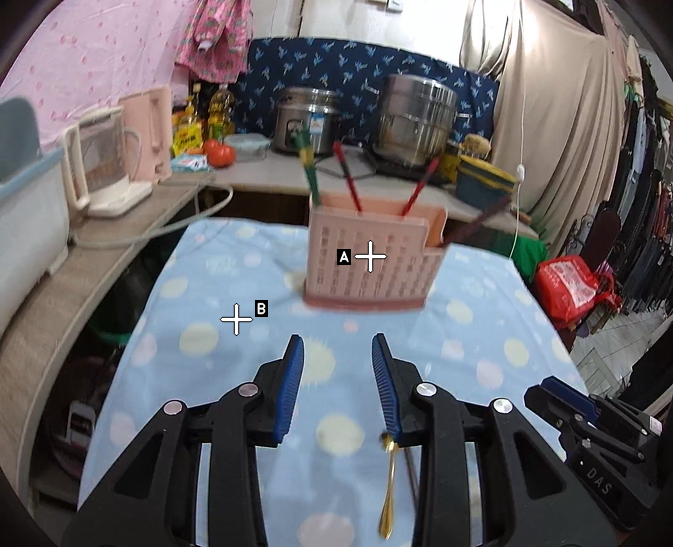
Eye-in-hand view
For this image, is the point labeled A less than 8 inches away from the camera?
No.
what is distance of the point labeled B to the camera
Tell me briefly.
Somewhere near 12.5 inches.
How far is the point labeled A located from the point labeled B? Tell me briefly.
Just about 7.5 inches.
